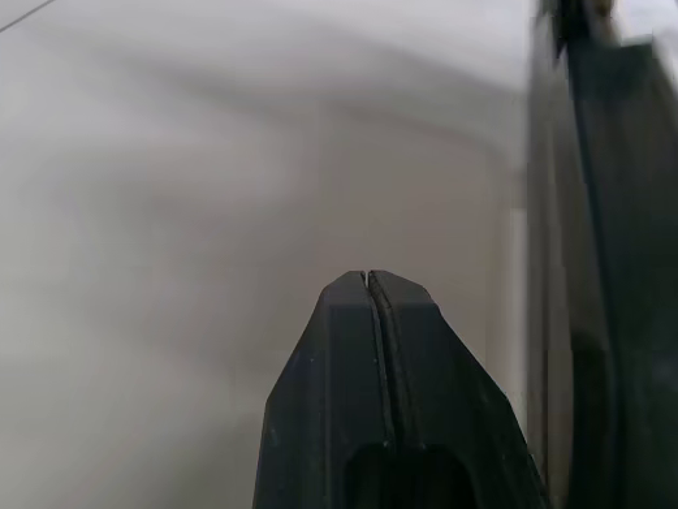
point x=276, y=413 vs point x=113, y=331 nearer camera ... Point x=276, y=413.
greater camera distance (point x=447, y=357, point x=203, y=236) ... Point x=203, y=236.
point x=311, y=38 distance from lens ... 238 millimetres.
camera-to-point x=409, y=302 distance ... 74 millimetres.
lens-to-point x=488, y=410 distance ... 62 millimetres.
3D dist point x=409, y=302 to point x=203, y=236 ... 84 millimetres.
